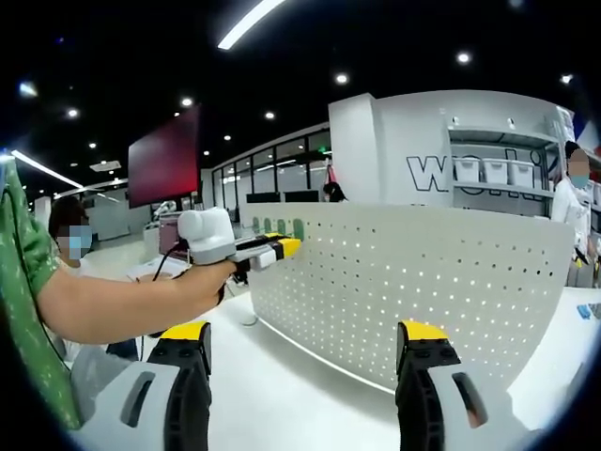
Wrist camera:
What's the extra depth of pixel (x=389, y=199) beyond pixel (x=142, y=307)? -> 241.2cm
What distance separates pixel (x=372, y=187) from the camera? -> 245.1cm
distance from pixel (x=389, y=199) to pixel (x=372, y=187)? -> 34.9cm
Is pixel (x=416, y=248) nearer the camera than pixel (x=409, y=116) is? -> Yes
Camera-to-pixel (x=269, y=273) range? -> 49.1cm
please estimate depth for pixel (x=450, y=334) -> 20.1cm
What's the straight distance from pixel (x=450, y=334) over to pixel (x=416, y=248)? -> 14.4cm
